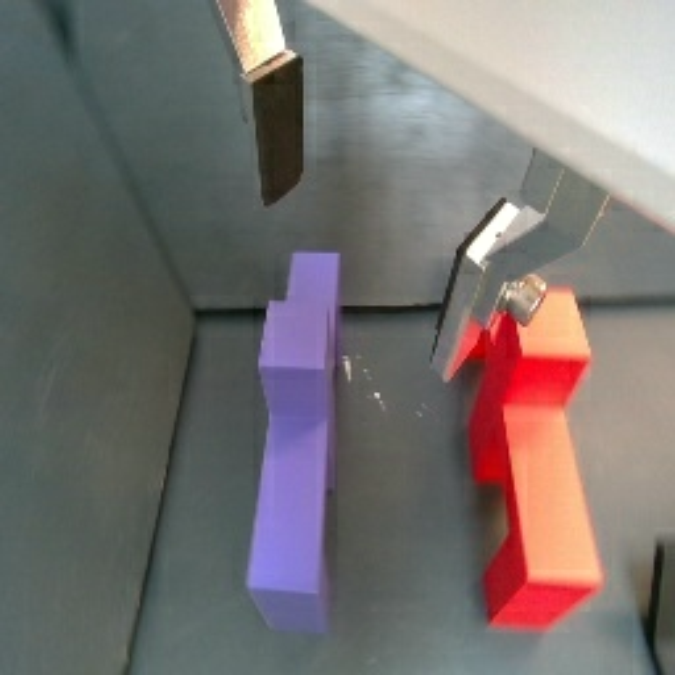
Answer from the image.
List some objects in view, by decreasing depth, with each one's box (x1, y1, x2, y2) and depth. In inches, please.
1. purple block: [287, 253, 343, 364], 10.2 in
2. purple block: [258, 301, 332, 417], 7.4 in
3. purple block: [248, 417, 327, 633], 7.0 in
4. red block: [469, 290, 601, 630], 6.8 in

